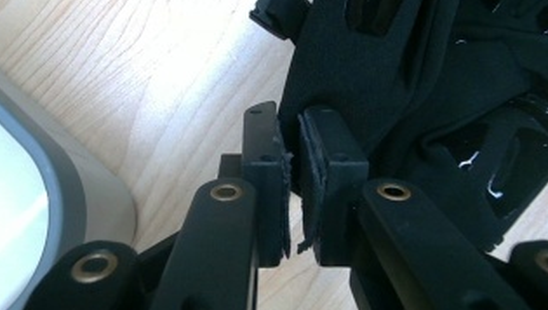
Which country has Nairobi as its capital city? Kenya
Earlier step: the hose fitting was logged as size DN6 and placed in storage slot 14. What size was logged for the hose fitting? The hose fitting was logged as size DN6.
how far away is the fabric at (416, 63) from the camera in this shot
Reply in plain English. It's roughly 10.6 cm from the lens.
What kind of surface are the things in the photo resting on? A light wood-grain surface
How far away does the surface at (141, 211) sit from the point where this was shot? Reply in plain English. Estimated at 19.6 cm.
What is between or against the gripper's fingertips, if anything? Possibly the edge of the black cloth
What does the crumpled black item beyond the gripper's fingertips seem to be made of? It seems to be made of fabric.
For the log: distance between the surface at (451, 176) and the fabric at (416, 63)? Reply in plain English. Looks like 9.2 cm.
